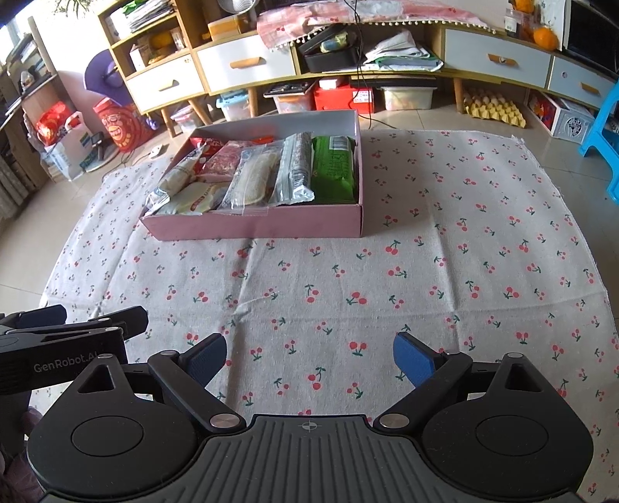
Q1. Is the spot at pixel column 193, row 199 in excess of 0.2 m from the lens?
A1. Yes.

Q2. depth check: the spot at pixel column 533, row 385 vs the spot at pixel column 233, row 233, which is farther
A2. The spot at pixel column 233, row 233.

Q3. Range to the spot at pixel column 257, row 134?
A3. Around 0.397 m.

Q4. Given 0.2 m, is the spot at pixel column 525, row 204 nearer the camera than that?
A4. No.

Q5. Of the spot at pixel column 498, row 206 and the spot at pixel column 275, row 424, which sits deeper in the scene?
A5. The spot at pixel column 498, row 206.

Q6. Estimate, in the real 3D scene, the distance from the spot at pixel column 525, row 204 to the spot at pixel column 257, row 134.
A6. Around 0.382 m.

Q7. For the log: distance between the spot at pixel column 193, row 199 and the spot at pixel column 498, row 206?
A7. Around 0.347 m.

